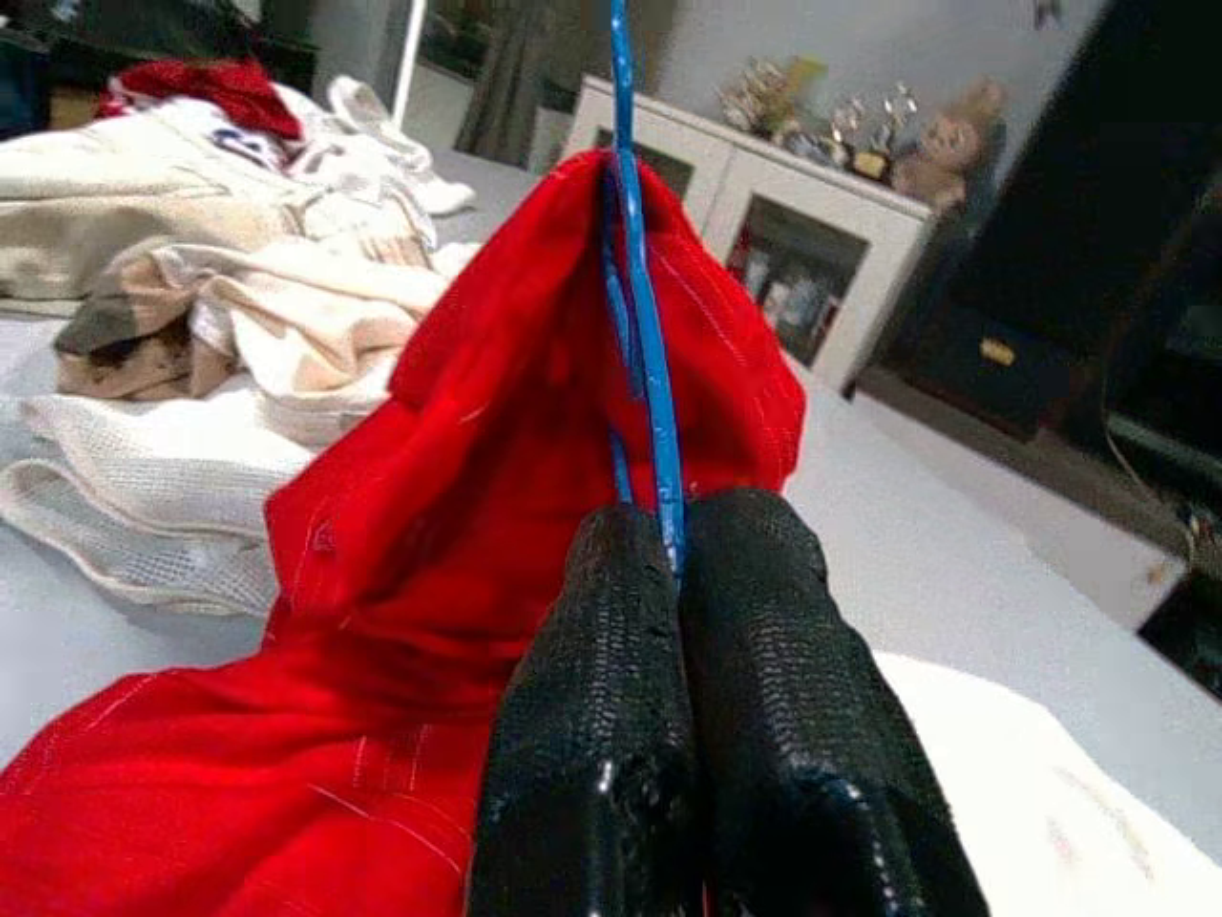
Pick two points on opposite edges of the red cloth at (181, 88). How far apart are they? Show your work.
Real span ≈ 15.8 cm
Edge pixels: (113, 81), (282, 100)
Span in pixels = sqrt((282 - 113)^2 + (100 - 81)^2) = 170 px
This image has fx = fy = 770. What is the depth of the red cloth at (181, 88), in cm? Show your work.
Depth = focal length * real span / span in pixels = 770 * 15.8 / 170 = 71.6 cm
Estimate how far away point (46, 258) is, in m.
0.435
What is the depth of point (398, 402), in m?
0.204
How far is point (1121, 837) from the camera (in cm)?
31.8
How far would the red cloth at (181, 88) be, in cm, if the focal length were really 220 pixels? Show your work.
Depth = focal length * real span / span in pixels = 220 * 15.8 / 170 = 20.4 cm
